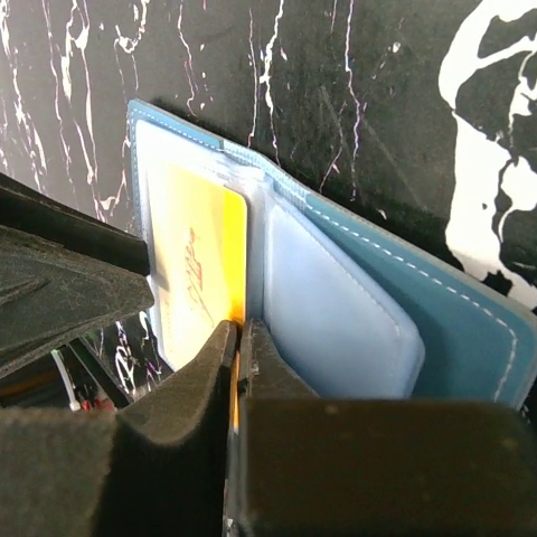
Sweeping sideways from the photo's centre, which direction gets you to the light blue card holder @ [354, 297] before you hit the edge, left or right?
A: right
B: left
A
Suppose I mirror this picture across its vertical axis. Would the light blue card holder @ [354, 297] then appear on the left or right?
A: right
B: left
B
